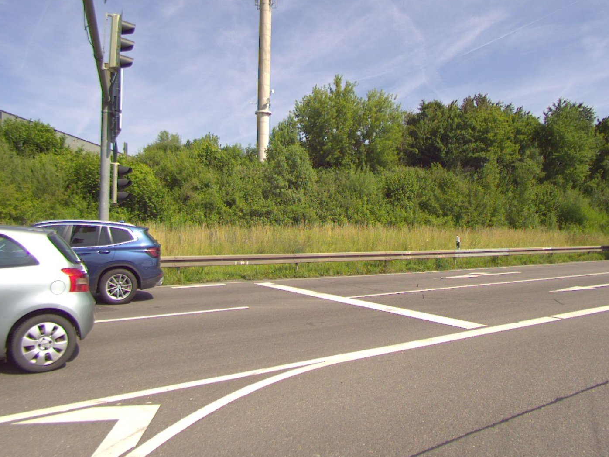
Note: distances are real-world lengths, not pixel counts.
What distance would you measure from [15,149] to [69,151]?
10.6ft

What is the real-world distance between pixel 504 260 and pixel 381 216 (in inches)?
644

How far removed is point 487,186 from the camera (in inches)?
1590

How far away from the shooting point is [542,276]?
14247 mm

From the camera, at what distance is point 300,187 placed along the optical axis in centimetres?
3414

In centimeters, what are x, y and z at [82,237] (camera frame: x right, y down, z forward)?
(-253, 10, 479)

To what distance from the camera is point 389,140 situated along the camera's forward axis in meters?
42.6

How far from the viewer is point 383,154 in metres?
42.9

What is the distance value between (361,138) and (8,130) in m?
30.4

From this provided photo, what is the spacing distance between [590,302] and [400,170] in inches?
1466

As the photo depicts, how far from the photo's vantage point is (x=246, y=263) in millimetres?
15665

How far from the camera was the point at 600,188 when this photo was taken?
48842 mm

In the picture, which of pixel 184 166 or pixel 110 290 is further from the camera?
pixel 184 166

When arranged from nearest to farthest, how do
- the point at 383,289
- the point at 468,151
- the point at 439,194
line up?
the point at 383,289 → the point at 439,194 → the point at 468,151

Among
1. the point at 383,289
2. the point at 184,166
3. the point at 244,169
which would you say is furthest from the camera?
the point at 244,169

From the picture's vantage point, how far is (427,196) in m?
39.3

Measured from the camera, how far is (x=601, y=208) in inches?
1934

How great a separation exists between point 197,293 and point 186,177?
22.9 meters

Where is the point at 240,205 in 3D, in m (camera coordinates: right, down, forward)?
(-4.66, -1.63, 30.98)

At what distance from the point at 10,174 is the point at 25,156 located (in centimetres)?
170

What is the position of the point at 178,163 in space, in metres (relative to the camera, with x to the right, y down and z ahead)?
(-9.41, -4.70, 31.58)

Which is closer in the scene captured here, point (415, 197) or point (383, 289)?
point (383, 289)

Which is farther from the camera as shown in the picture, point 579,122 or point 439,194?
point 579,122
